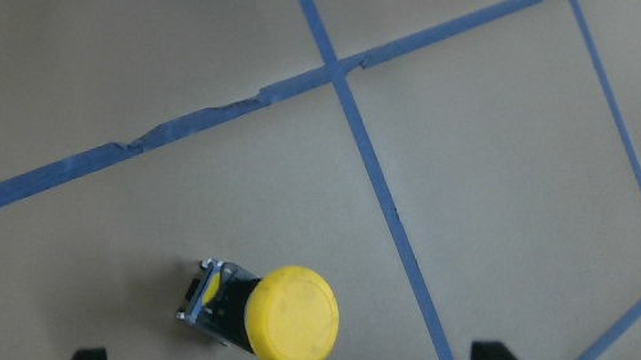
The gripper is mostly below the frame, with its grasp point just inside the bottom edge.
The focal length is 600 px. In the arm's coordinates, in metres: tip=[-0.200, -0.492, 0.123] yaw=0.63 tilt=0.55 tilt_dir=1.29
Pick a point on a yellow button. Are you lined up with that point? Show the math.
Yellow button: at (293, 317)
Going straight down, the gripper lands at: (151, 326)
Gap right in the image ≈ 0.023 m
Gap up in the image ≈ 0.008 m
Image right, in the arm's axes = (cos(yaw), sin(yaw)) = (cos(0.63), sin(0.63)) = (0.808, 0.589)
Image up, in the arm's axes = (-sin(yaw), cos(yaw)) = (-0.589, 0.808)
Move = gap right × image right + gap up × image up = 0.023 × (0.808, 0.589) + 0.008 × (-0.589, 0.808) = (0.014, 0.020) m
New position = tip + move = (-0.200, -0.492) + (0.014, 0.020) = (-0.186, -0.472) m
Distance to move = √(0.014² + 0.020²) = 0.024 m
Lined up (within 0.02 m)? 0.024 ≥ 0.02, so no
